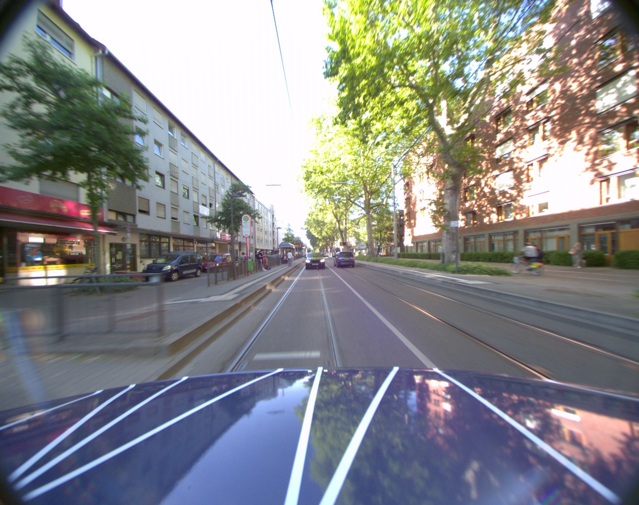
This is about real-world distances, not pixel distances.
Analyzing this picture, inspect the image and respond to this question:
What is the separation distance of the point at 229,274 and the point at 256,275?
3.44 meters

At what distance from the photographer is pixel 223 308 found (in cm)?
588

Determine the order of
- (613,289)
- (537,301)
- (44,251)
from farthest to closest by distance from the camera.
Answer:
(44,251) > (613,289) > (537,301)

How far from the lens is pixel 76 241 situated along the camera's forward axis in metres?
12.9

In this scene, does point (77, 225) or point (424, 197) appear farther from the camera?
point (424, 197)

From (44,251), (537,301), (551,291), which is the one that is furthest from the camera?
(44,251)

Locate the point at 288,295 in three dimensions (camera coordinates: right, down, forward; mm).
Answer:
(-1339, 1660, 9202)

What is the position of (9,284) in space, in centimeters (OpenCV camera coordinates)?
(-1431, 135, 1032)

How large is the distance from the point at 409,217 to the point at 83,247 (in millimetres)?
45484

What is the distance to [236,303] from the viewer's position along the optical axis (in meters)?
6.43

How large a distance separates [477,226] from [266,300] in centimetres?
2799

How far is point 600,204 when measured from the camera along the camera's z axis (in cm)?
1515

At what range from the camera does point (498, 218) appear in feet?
76.9

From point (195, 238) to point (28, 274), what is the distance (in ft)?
42.2

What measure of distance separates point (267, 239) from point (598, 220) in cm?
5892

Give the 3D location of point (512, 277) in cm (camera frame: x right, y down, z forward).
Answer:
(974, 116, 1141)

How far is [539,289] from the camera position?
761 centimetres

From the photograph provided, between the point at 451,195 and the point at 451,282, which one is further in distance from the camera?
the point at 451,195

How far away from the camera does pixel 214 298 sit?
754 cm

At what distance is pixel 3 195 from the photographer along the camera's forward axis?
9.32 meters

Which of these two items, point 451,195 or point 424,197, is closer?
point 451,195

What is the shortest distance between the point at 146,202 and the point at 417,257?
36.6m

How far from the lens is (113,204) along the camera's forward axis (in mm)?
15270
